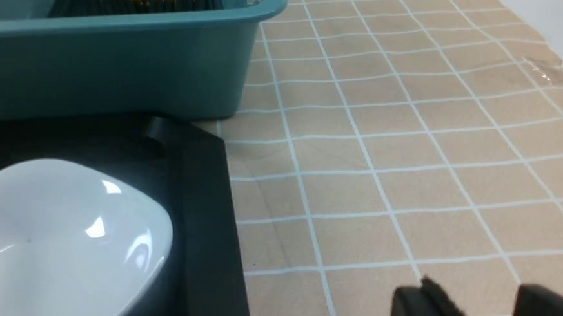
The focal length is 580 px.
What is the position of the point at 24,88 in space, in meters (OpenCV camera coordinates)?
(-0.170, -0.046, 0.382)

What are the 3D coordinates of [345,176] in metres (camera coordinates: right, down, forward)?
(0.042, 0.012, 0.386)

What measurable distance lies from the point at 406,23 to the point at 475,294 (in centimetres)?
34.1

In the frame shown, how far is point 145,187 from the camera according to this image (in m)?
0.367

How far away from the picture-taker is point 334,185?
1.239 feet

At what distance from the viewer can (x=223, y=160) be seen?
1.132ft

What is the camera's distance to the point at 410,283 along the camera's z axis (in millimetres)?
313

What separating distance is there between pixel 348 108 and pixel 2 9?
28.0cm

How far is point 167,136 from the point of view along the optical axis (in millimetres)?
392

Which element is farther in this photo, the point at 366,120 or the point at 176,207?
the point at 366,120

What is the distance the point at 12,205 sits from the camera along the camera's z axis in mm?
317

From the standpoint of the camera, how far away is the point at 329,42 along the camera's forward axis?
0.546m

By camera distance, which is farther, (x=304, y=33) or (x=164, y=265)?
(x=304, y=33)

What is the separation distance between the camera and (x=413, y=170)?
1.287 ft

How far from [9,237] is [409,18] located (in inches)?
16.94

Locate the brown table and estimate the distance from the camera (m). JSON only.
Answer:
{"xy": [410, 159], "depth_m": 0.402}

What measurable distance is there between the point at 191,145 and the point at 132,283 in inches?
4.28
